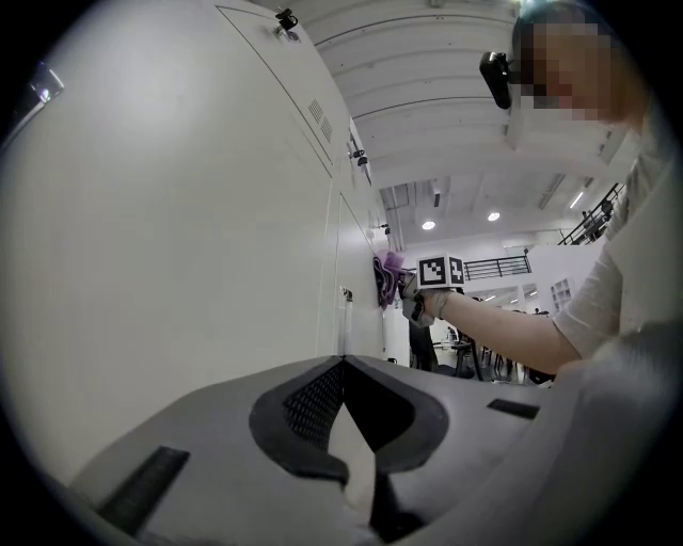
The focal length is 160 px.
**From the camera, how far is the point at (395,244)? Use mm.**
Roughly 6490 millimetres.

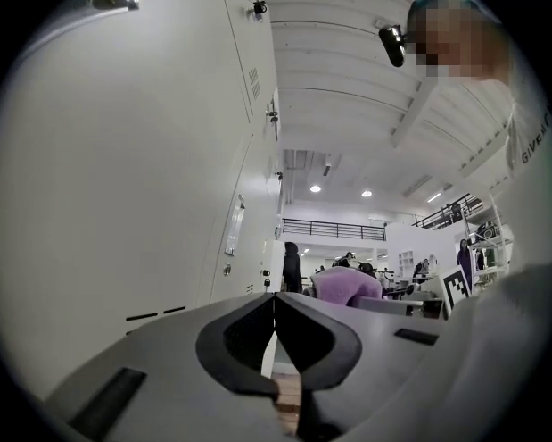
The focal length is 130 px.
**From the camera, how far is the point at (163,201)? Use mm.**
Roughly 85 millimetres.

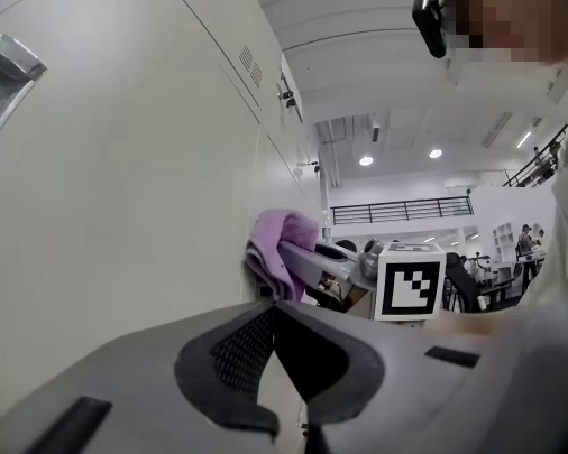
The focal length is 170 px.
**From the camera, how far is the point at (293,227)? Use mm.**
Roughly 220 millimetres.

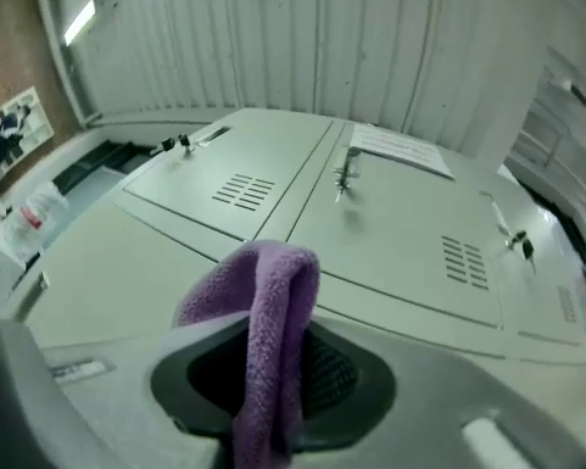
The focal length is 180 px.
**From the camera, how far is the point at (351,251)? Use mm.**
Roughly 184 millimetres.

